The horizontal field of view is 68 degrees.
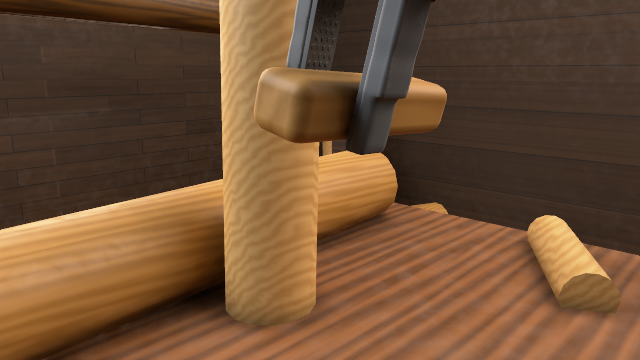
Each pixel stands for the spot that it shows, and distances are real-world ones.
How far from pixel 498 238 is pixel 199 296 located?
2.262ft

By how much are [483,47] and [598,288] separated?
7.277ft

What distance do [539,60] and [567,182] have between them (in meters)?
0.67

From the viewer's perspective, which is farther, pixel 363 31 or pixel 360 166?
pixel 363 31

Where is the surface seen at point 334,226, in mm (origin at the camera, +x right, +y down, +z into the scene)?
(32, 104, 1061)

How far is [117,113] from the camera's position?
2469mm

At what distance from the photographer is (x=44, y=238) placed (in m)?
0.63

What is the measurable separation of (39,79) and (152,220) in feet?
6.06

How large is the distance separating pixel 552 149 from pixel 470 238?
68.25 inches

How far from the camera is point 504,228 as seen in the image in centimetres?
117.3

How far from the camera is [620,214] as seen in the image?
2.38 meters

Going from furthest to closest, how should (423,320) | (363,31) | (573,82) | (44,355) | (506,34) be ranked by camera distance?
(363,31) > (506,34) > (573,82) > (423,320) > (44,355)

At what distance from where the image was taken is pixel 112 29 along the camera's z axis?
238.5 centimetres

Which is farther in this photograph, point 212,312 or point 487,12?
point 487,12

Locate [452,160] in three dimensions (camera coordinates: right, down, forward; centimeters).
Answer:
(82.6, -12.2, 295.3)

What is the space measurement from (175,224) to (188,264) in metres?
0.07

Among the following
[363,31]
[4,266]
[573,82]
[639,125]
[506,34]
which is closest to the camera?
[4,266]

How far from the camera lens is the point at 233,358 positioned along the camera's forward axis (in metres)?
0.64

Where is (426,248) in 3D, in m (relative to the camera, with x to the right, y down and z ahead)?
(0.233, 0.150, 1.037)

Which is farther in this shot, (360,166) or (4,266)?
(360,166)

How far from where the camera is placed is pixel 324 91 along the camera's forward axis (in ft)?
0.68

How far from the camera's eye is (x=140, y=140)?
101.79 inches

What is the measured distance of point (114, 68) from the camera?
7.946 feet
